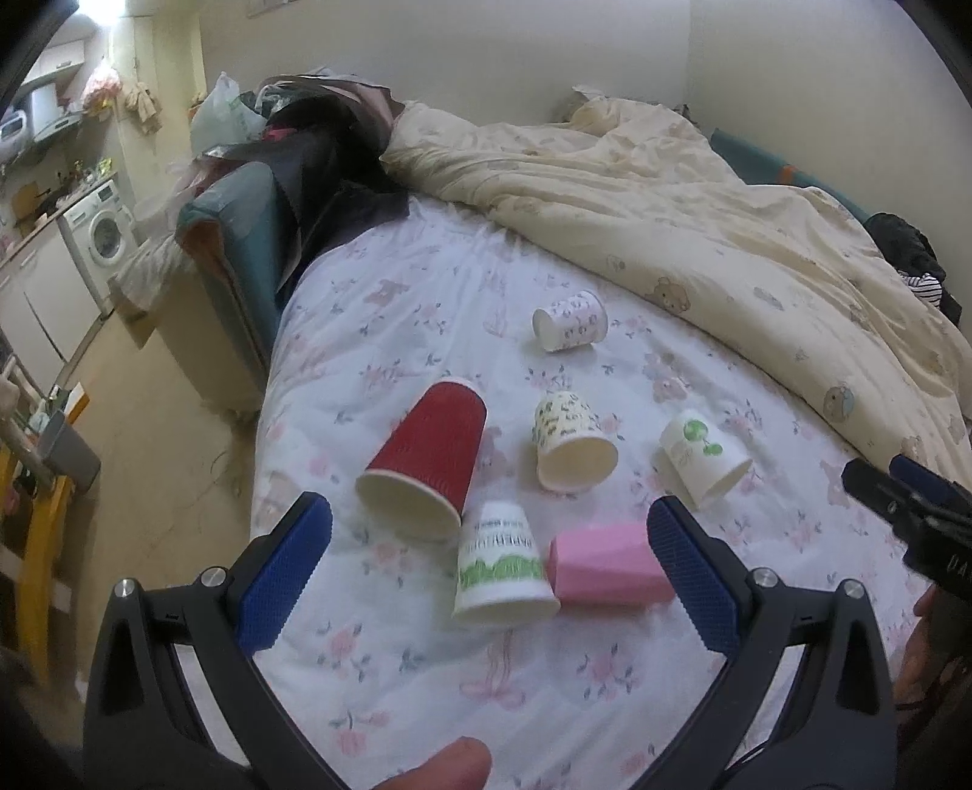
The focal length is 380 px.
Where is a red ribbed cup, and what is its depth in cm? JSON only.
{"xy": [429, 471], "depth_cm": 25.4}
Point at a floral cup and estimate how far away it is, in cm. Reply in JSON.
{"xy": [571, 441], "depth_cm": 28.6}
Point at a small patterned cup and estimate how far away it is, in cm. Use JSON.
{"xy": [571, 321], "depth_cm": 41.9}
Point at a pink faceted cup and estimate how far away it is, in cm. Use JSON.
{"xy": [605, 566], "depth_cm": 23.0}
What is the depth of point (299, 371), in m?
0.387
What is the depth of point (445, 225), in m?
0.689
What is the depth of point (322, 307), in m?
0.461
